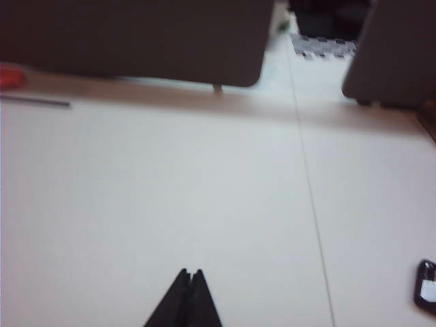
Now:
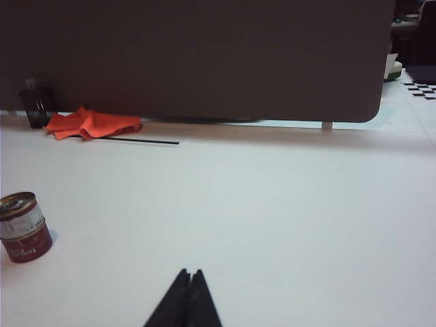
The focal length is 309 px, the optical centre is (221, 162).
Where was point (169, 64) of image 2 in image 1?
[50, 12]
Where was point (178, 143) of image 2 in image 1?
[68, 104]
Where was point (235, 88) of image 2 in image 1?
[128, 46]
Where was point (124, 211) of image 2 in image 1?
[19, 196]
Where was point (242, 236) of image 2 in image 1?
[137, 216]
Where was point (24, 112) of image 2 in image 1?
out of view
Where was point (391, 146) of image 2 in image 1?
[266, 115]
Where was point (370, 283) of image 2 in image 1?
[230, 249]
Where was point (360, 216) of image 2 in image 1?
[232, 190]
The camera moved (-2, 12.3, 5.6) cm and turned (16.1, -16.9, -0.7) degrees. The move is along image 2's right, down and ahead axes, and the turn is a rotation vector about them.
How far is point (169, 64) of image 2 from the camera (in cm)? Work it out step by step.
Match in image 1: (50, 12)
Lens distortion: small
With the camera's turn undone = (50, 12) rotated by (-16.1, 16.9, 0.7) degrees = (165, 117)
Shift in y = 117 − 64 = 53 px
Pixels from centre = 117 − 162 = -45 px
Depth = (focal length × move down − pixels from centre × move ahead) / shift = (309 × 12.3 − (-45) × 5.6) / 53 = (3800.7 − (-252)) / 53 = 4052.7 / 53 = 76.5 cm
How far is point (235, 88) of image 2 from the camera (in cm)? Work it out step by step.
Match in image 1: (128, 46)
Lens distortion: small
With the camera's turn undone = (128, 46) rotated by (-16.1, 16.9, 0.7) degrees = (226, 141)
Shift in y = 141 − 88 = 53 px
Pixels from centre = 141 − 162 = -21 px
Depth = (focal length × move down − pixels from centre × move ahead) / shift = (309 × 12.3 − (-21) × 5.6) / 53 = (3800.7 − (-117.6)) / 53 = 3918.3 / 53 = 73.9 cm
